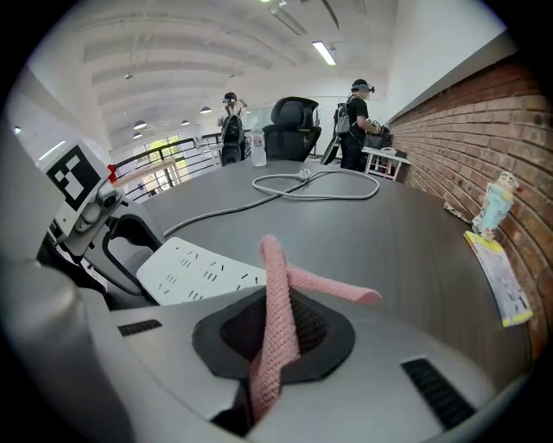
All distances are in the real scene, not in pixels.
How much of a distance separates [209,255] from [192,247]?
3.4 cm

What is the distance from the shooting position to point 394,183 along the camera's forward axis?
0.415m

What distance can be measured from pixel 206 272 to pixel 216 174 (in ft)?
1.716

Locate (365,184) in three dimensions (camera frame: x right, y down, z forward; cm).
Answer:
(29.7, -12.0, 38.6)

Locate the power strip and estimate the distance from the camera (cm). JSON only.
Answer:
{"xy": [202, 270], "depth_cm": 12.8}

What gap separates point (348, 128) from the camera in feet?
4.187

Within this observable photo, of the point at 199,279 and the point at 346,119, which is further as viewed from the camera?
the point at 346,119

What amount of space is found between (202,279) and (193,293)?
1.7 centimetres

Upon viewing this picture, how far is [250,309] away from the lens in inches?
2.65

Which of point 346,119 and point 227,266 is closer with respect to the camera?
point 227,266

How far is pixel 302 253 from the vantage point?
7.18 inches

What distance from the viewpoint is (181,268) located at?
12.9 cm

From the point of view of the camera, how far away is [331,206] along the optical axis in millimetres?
282

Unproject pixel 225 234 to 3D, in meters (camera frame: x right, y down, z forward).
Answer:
(-0.093, 0.025, 0.220)

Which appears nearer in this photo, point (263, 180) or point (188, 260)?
point (188, 260)

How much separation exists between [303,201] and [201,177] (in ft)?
1.552

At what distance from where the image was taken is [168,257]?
0.461ft

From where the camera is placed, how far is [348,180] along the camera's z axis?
416 millimetres
